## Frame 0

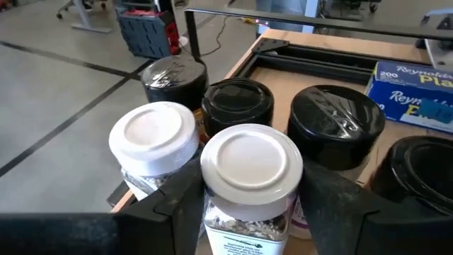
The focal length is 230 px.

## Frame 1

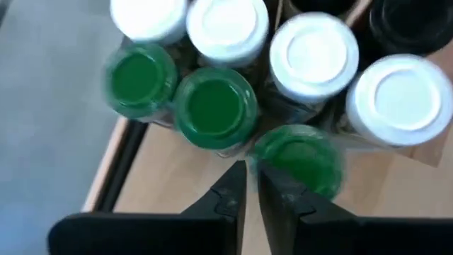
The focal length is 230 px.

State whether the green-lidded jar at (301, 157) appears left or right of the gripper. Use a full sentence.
The lateral correction needed for the green-lidded jar at (301, 157) is to the right.
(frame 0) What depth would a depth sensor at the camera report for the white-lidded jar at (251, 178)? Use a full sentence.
Measured from the camera, the white-lidded jar at (251, 178) is 3.6 inches away.
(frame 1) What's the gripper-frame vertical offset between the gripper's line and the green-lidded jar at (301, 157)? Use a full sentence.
Viewed through the wrist-mounted camera, the green-lidded jar at (301, 157) is displaced vertically from the gripper's boresight by 0.2 inches up.
